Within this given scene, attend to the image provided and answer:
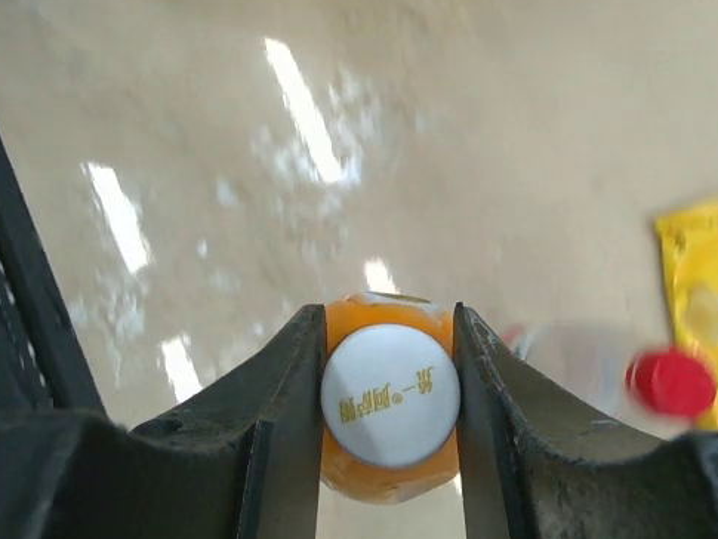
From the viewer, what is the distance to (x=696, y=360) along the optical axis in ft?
0.78

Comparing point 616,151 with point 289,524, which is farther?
point 616,151

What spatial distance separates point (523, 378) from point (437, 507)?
1.276ft

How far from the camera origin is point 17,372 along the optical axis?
43.5 centimetres

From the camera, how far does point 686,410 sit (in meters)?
0.23

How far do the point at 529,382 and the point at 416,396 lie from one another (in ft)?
0.13

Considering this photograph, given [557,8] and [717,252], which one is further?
[557,8]

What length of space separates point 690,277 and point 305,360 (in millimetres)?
460

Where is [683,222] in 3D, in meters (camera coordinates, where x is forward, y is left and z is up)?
(0.468, -0.272, 0.039)

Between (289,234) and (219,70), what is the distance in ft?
0.49

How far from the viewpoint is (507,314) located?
1.536ft

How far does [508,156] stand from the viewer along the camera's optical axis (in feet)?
1.59

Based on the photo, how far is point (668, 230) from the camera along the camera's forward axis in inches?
18.45

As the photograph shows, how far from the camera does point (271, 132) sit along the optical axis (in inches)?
18.69

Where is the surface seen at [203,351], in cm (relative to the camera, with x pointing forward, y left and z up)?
(44.9, 11.6, -6.2)

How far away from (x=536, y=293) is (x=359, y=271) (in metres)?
0.15

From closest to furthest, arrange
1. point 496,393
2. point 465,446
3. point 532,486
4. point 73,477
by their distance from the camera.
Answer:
point 73,477 < point 532,486 < point 496,393 < point 465,446

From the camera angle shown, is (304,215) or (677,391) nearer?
(677,391)

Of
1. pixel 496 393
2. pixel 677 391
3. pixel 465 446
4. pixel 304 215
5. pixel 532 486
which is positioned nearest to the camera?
pixel 532 486

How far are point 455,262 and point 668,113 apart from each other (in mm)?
244

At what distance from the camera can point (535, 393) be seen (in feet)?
0.29

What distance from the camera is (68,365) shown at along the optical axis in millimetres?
441

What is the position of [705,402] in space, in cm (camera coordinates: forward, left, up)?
(23.4, -14.5, -5.5)
